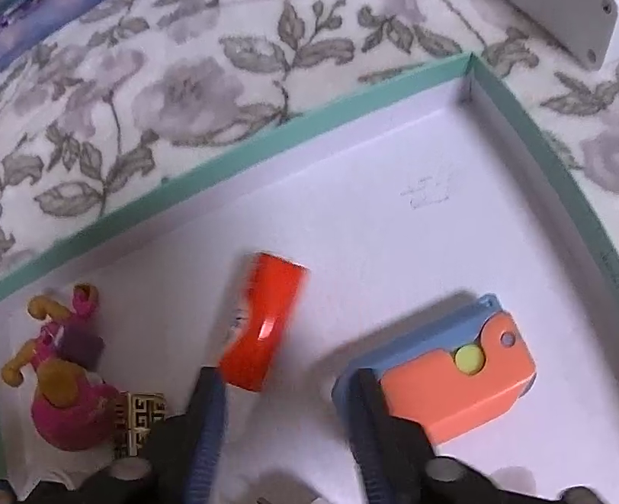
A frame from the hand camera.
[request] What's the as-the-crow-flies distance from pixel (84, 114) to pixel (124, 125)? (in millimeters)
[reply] 42
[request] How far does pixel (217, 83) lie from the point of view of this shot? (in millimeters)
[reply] 260
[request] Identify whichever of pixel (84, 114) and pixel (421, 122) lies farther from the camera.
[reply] pixel (84, 114)
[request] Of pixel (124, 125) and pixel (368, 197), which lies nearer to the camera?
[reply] pixel (368, 197)
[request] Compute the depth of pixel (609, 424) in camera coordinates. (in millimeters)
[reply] 145
